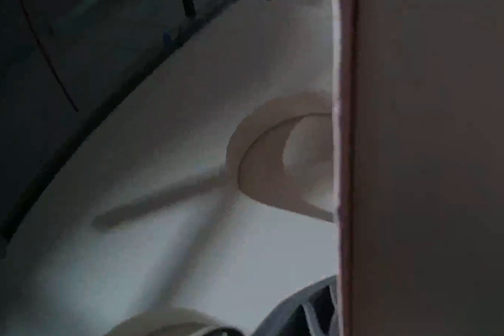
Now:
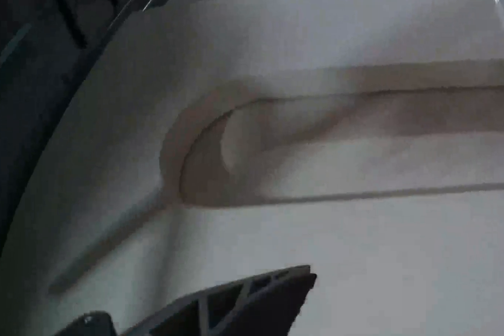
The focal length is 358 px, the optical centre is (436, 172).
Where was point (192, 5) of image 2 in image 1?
[299, 8]
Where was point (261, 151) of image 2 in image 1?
[318, 160]
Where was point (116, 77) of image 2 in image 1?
[213, 53]
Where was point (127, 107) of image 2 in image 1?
[215, 85]
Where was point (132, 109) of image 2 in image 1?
[219, 88]
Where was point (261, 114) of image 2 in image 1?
[328, 126]
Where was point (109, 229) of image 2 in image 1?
[166, 188]
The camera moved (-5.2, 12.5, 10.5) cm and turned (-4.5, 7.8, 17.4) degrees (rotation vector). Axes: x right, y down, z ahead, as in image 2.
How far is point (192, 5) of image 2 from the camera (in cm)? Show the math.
In image 1: (299, 8)
Lens distortion: too large to triangulate
Depth ≈ 215.6 cm
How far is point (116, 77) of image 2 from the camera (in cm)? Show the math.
In image 1: (213, 53)
Lens distortion: too large to triangulate
Depth ≈ 173.7 cm
